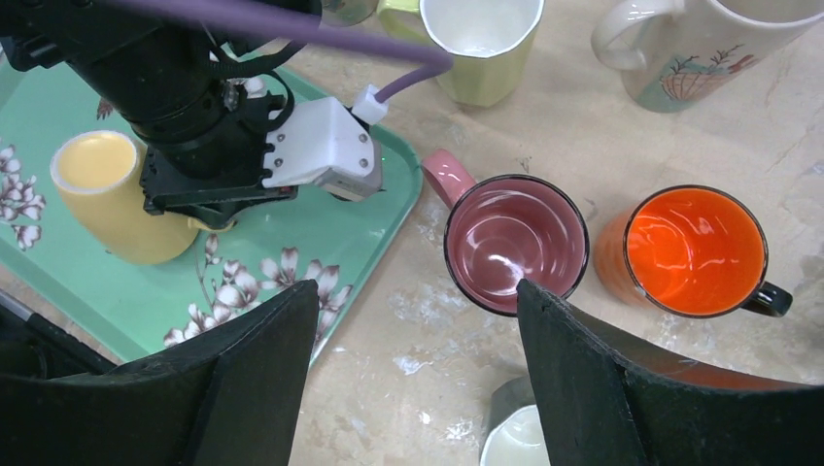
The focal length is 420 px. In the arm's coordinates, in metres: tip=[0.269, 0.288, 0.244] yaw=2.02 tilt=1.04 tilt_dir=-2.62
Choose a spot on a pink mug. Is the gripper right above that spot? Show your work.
Pink mug: pixel (515, 243)
Going straight down, the gripper lands at: (449, 324)
Offset right in the picture ≈ 0.058 m
Offset up in the picture ≈ 0.068 m
Picture right, in the arm's axes = (cos(yaw), sin(yaw)) = (cos(2.02), sin(2.02)) = (-0.434, 0.901)
Picture up, in the arm's axes = (-sin(yaw), cos(yaw)) = (-0.901, -0.434)
Move = offset right × picture right + offset up × picture up = 0.058 × (-0.434, 0.901) + 0.068 × (-0.901, -0.434) = (-0.086, 0.023) m
New position = tip + move = (0.269, 0.288) + (-0.086, 0.023) = (0.183, 0.311) m
Length of the move = √((-0.086)² + 0.023²) = 0.089 m
Lined up (within 0.02 m)? 0.089 ≥ 0.02, so no
